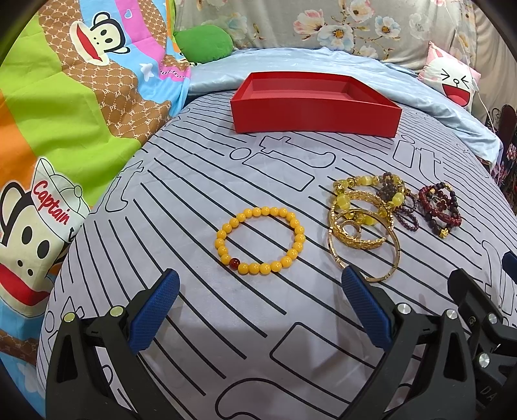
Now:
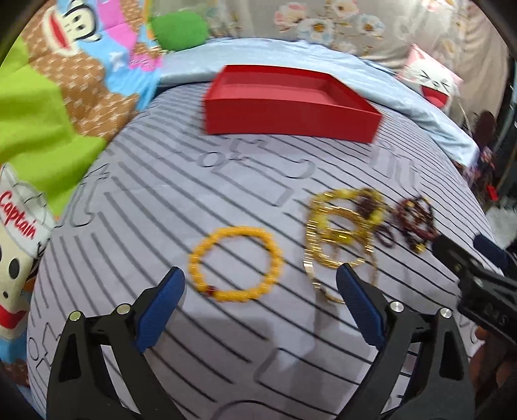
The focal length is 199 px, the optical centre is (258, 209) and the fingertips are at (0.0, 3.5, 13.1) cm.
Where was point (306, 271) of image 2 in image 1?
[328, 249]
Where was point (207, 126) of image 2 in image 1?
[236, 125]
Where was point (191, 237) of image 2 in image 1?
[219, 217]
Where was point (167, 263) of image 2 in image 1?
[194, 240]
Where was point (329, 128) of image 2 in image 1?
[351, 124]
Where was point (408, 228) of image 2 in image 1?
[431, 213]
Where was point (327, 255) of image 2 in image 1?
[350, 235]
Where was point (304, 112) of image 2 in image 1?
[326, 109]
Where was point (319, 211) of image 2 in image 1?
[341, 195]
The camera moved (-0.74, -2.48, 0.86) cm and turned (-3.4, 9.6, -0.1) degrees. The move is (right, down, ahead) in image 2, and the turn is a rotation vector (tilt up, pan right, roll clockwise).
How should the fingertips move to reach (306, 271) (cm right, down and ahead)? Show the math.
Same point in image 1: (328, 249)
Lens distortion: small
Corrected for the turn = (328, 249) rotated by (3.4, -9.6, 0.1) degrees = (292, 235)
Disparity in y = 235 - 271 = -36 px
Pixels from centre = 235 - 209 = 26 px
Depth = (focal length * move down - pixels from centre * move ahead) / disparity = (199 * (-2.48) - 26 * 0.86) / (-36) = (-493.52 - 22.36) / (-36) = -515.88 / (-36) = 14.3 cm
Right of the camera ≈ 3.6 cm
Down from the camera ≈ 4.7 cm
Offset = (right, down, depth) - fingertips = (3.6, 4.7, 14.3) - (0.0, 3.5, 13.1) = (3.6, 1.2, 1.2) cm
If I closed now, would that point be between the fingertips? maybe
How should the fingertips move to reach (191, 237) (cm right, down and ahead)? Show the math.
Same point in image 1: (219, 217)
Lens distortion: small
Corrected for the turn = (219, 217) rotated by (3.4, -9.6, 0.1) degrees = (183, 205)
Disparity in y = 205 - 237 = -32 px
Pixels from centre = 205 - 209 = -4 px
Depth = (focal length * move down - pixels from centre * move ahead) / disparity = (199 * (-2.48) - (-4) * 0.86) / (-32) = (-493.52 - (-3.44)) / (-32) = -490.08 / (-32) = 15.3 cm
Right of the camera ≈ -5.4 cm
Down from the camera ≈ 2.3 cm
Offset = (right, down, depth) - fingertips = (-5.4, 2.3, 15.3) - (0.0, 3.5, 13.1) = (-5.4, -1.2, 2.2) cm
If I closed now, would that point be between the fingertips? no
